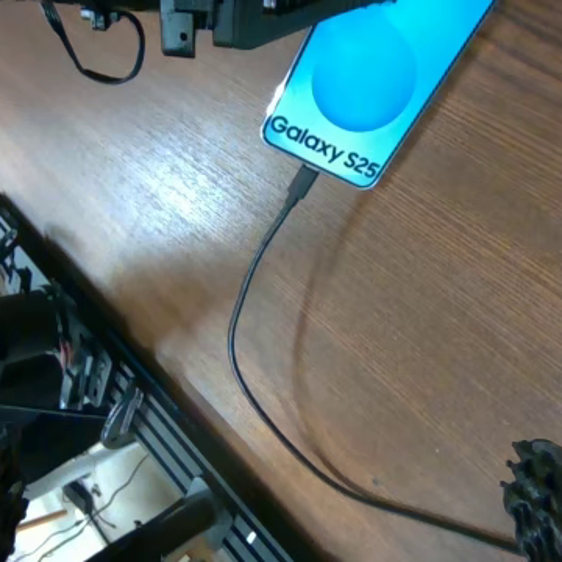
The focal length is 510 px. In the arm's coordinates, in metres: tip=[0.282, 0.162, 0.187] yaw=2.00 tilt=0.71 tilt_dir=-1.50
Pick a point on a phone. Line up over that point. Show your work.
Phone: pixel (378, 53)
Spot straight below the gripper: (525, 290)
Error right in the image: about -0.081 m
Error up in the image: about 0.117 m
Image right, in the arm's axes = (cos(yaw), sin(yaw)) = (cos(2.00), sin(2.00)) = (-0.416, 0.909)
Image up, in the arm's axes = (-sin(yaw), cos(yaw)) = (-0.909, -0.416)
Move = error right * image right + error up * image up = -0.081 * (-0.416, 0.909) + 0.117 * (-0.909, -0.416) = (-0.073, -0.122) m
Target = tip + move = (0.282, 0.162) + (-0.073, -0.122) = (0.209, 0.040) m
Distance to move = sqrt((-0.073)^2 + (-0.122)^2) = 0.142 m
Lined up to begin with (within 0.02 m)? 0.142 >= 0.02, so no
